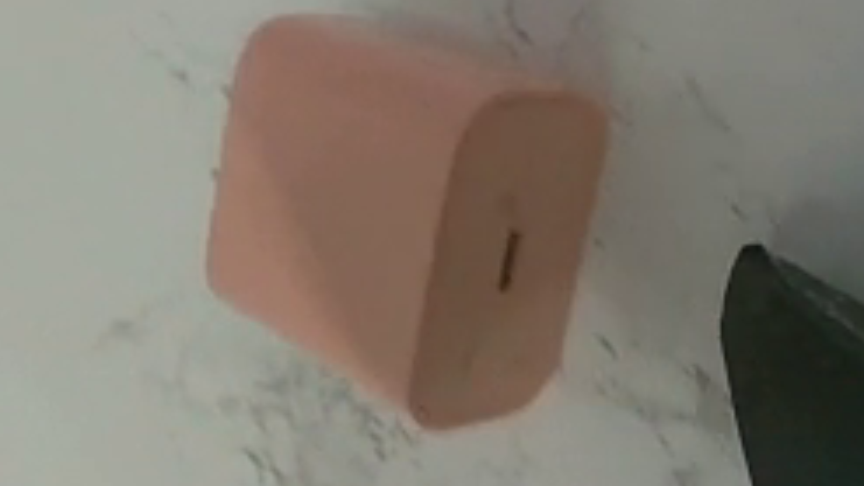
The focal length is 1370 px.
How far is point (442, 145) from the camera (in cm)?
15.5
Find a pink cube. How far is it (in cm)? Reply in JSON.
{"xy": [404, 211], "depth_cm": 16.0}
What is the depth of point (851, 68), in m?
0.146
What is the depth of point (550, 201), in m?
0.164
